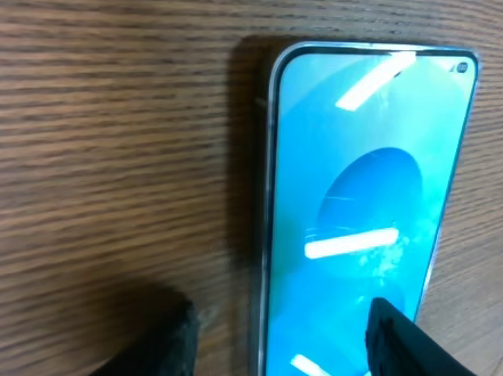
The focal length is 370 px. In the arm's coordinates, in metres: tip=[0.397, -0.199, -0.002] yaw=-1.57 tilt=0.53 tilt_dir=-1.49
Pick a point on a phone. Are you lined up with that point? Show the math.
Phone: pixel (364, 103)
Spot straight below the gripper: (267, 304)
Error right in the picture: about 0.026 m
Error up in the picture: about 0.053 m
Picture right, in the arm's axes = (cos(yaw), sin(yaw)) = (cos(-1.57), sin(-1.57)) = (0.001, -1.000)
Picture up, in the arm's axes = (-sin(yaw), cos(yaw)) = (1.000, 0.001)
Move = error right * picture right + error up * picture up = 0.026 * (0.001, -1.000) + 0.053 * (1.000, 0.001) = (0.053, -0.026) m
New position = tip + move = (0.397, -0.199) + (0.053, -0.026) = (0.450, -0.225) m
Distance to move = sqrt(0.053^2 + (-0.026)^2) = 0.059 m
Lined up (within 0.02 m)? 0.059 >= 0.02, so no
